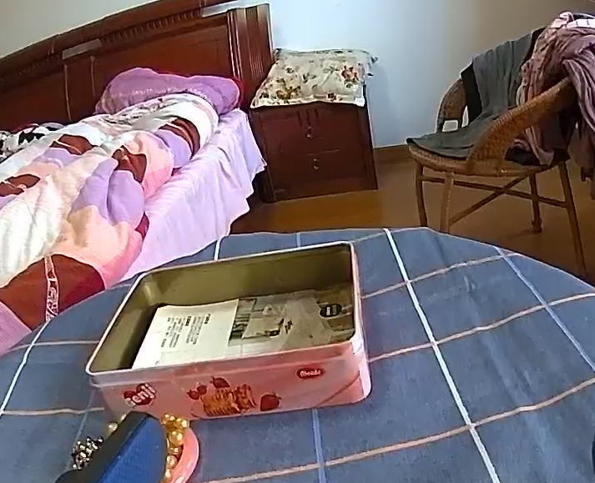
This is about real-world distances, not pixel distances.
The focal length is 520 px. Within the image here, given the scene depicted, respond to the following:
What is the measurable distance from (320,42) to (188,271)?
219.8 centimetres

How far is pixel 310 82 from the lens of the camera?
2169mm

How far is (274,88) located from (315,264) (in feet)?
6.219

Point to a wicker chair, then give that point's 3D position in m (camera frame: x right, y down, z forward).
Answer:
(499, 160), at (0.496, -0.207, 1.196)

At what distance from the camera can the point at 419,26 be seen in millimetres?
2318

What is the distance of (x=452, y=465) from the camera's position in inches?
10.04

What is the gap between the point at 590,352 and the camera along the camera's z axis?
0.295 meters

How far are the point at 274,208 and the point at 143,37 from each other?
1094 millimetres

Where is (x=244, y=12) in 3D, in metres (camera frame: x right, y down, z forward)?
(-0.280, -1.077, 2.247)

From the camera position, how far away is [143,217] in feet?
3.832

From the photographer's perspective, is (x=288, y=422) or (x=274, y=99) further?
(x=274, y=99)

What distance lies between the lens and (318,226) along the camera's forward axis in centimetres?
207.4

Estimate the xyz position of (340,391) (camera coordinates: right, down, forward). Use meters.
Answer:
(0.027, 0.096, 0.320)

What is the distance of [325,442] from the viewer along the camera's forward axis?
11.67 inches

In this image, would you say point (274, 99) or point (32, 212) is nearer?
point (32, 212)

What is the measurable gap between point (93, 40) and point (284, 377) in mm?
2605

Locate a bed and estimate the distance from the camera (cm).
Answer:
(22, 228), 95.4 cm

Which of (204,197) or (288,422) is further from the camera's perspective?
(204,197)

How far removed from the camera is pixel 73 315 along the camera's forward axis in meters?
0.491
